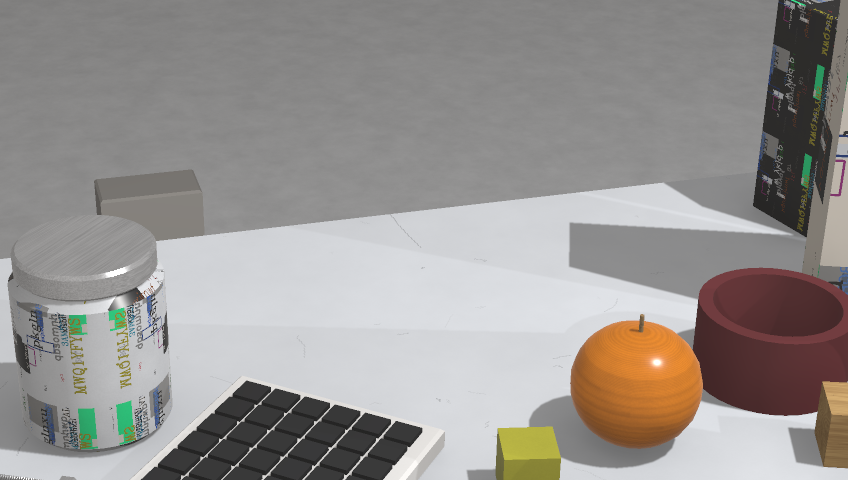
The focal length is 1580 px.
Estimate the distance between the camera and the jar at pixel (90, 332). Measure in meters. Tell me briefly.
Roughly 0.827 meters from the viewpoint.
Where along the depth axis is the cube at pixel (527, 454), counting from the camera, in meters? Tell me briefly.
Around 0.822 meters.
How far off is the spot at pixel (261, 6) from whoever took this picture, in meters? Tell me briefly.
I'd say 4.024 meters.
Can you tell how far the spot at pixel (236, 437) is from the camera, in meters? Tell me briefly.
The spot at pixel (236, 437) sits about 0.853 meters away.
What is the true 3D distance from the cube at pixel (527, 454) to the jar at pixel (90, 332), in meters? Tell me briefly.
Roughly 0.238 meters.
Depth of the spot at pixel (799, 188) from the viewer, in meters? Tell me briefly.
1.116 meters.
Is the spot at pixel (503, 464) further away from the camera than the spot at pixel (804, 49)?
No.
What's the spatial distance between the spot at pixel (261, 6) and the spot at pixel (804, 49), in meters? Tell me briefly.
I'd say 3.055 meters.
